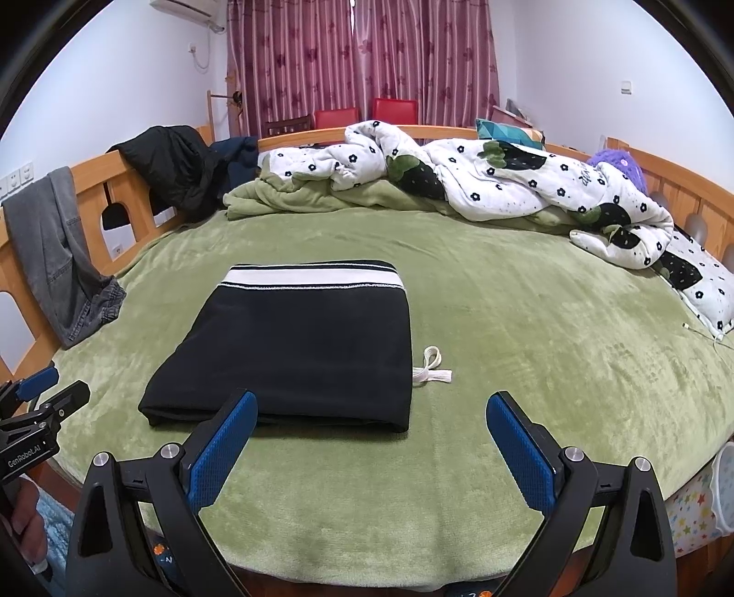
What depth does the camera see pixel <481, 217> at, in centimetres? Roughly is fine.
70
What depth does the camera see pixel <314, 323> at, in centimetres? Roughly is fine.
33
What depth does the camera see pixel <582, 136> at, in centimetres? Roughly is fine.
114
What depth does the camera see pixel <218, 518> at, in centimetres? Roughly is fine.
18
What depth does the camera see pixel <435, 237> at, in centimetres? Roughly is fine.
64
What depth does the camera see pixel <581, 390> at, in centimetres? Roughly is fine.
27
